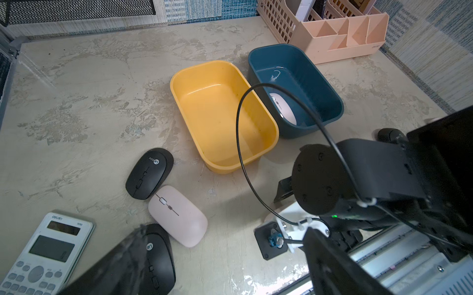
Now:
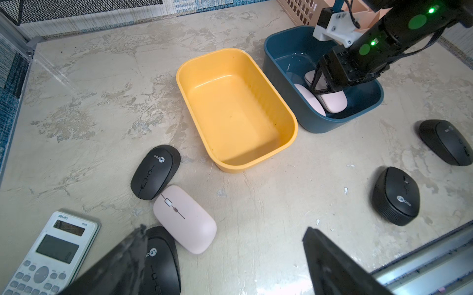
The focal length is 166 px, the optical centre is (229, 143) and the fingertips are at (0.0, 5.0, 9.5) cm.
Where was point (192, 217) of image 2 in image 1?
[186, 214]
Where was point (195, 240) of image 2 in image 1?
[188, 235]
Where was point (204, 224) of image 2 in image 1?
[197, 220]
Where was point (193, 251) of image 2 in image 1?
[187, 245]
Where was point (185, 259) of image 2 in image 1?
[179, 253]
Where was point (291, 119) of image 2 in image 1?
[273, 125]
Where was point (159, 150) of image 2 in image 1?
[154, 153]
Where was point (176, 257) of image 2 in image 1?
[171, 251]
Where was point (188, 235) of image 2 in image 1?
[181, 230]
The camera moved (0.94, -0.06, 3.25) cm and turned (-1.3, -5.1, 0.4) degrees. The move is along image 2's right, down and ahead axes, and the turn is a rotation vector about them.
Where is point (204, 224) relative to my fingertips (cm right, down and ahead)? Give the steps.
Match in image 1: (197, 220)
Lens distortion: small
Corrected for the turn = (197, 220) rotated by (1.3, 5.1, -0.4) degrees = (213, 215)
Disparity in x = 213 - 204 = 9 px, too small to triangulate
Depth ~ 25.7 cm
Right of the camera ~ -3.9 cm
Down from the camera ~ 11.8 cm
From the fingertips = (right, down, depth) - fingertips = (-3.9, 11.8, 25.7) - (0.0, 5.0, 9.5) = (-3.9, 6.8, 16.2) cm
Would closing now pinch that exact spot? no
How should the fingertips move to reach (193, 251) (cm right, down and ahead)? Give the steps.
Match in image 1: (187, 245)
Lens distortion: small
Corrected for the turn = (187, 245) rotated by (1.3, 5.1, -0.4) degrees = (204, 238)
Disparity in y = 238 - 251 = -13 px
Pixels from centre = 238 - 143 = 95 px
Depth = (focal length * move down - pixels from centre * move ahead) / disparity = (166 * (-0.06) - 95 * 3.25) / (-13) = (-9.96 - 308.75) / (-13) = -318.71 / (-13) = 24.5 cm
Right of the camera ~ -5.3 cm
Down from the camera ~ 15.0 cm
From the fingertips = (right, down, depth) - fingertips = (-5.3, 15.0, 24.5) - (0.0, 5.0, 9.5) = (-5.3, 10.0, 15.0) cm
Would closing now pinch that exact spot? no
